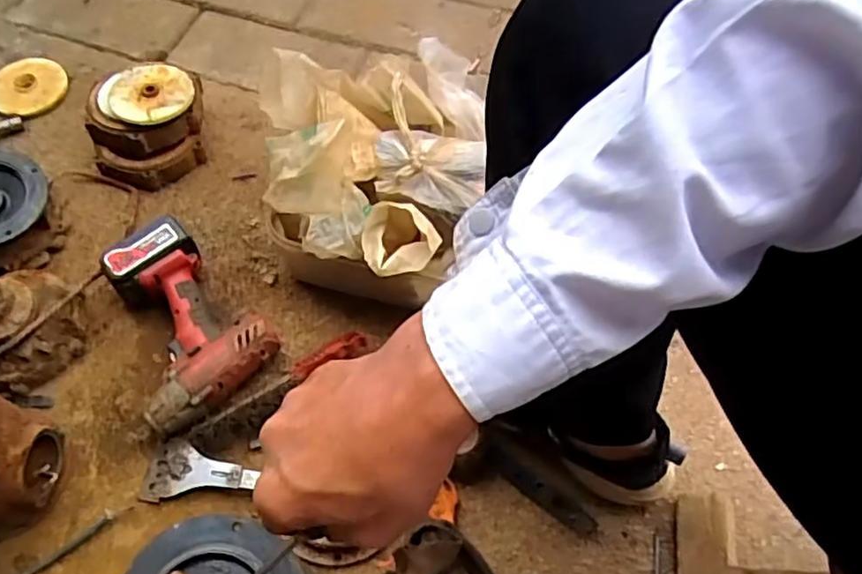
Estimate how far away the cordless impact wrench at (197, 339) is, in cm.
72.1
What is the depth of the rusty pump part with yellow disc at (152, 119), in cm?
85.2
